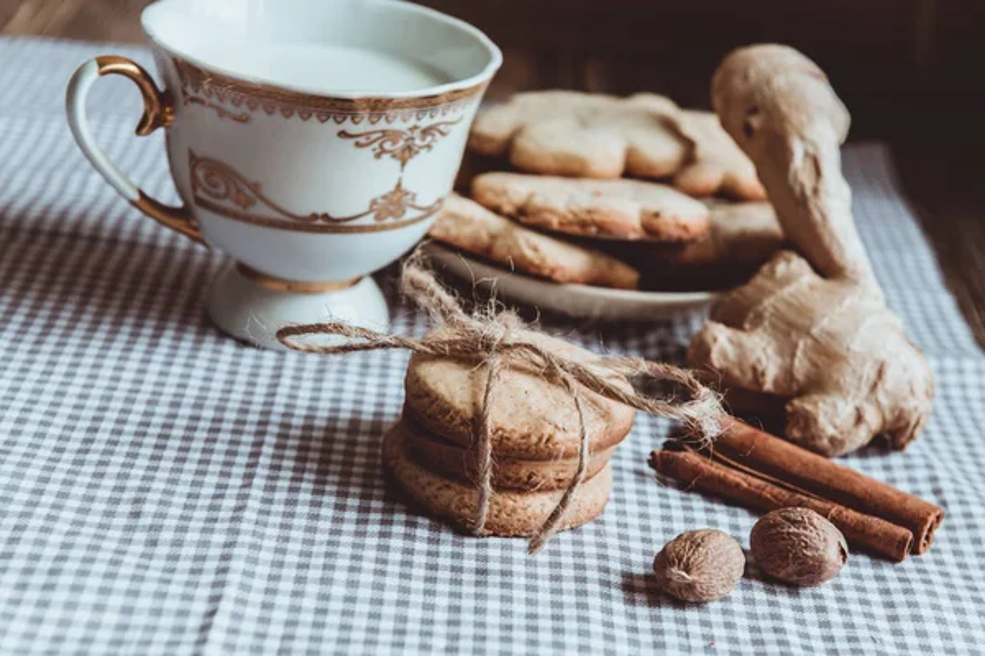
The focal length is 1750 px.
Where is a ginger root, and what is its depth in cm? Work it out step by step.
Position in the image: (813, 286)
Endpoints: (760, 46), (846, 450)
Apparent span = sqrt((846 - 760)^2 + (450 - 46)^2) = 413 px
True span: about 11.4 cm
Depth = focal length * true span / apparent span = 1750 * 11.4 / 413 = 48.3 cm
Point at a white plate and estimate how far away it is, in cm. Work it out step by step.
Position in the image: (567, 294)
Endpoints: (426, 251), (705, 307)
Apparent span = sqrt((705 - 426)^2 + (307 - 251)^2) = 285 px
True span: about 8.1 cm
Depth = focal length * true span / apparent span = 1750 * 8.1 / 285 = 49.7 cm
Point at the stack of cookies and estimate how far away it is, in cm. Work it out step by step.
Position in the image: (609, 194)
Endpoints: (465, 177), (774, 217)
Apparent span = sqrt((774 - 465)^2 + (217 - 177)^2) = 312 px
True span: about 9.2 cm
Depth = focal length * true span / apparent span = 1750 * 9.2 / 312 = 51.6 cm
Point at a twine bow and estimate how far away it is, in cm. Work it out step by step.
Position in the image: (511, 353)
Endpoints: (278, 330), (714, 435)
Apparent span = sqrt((714 - 278)^2 + (435 - 330)^2) = 448 px
True span: about 10.9 cm
Depth = focal length * true span / apparent span = 1750 * 10.9 / 448 = 42.6 cm
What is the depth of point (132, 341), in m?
0.483
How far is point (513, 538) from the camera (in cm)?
42.5
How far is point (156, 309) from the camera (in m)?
0.501
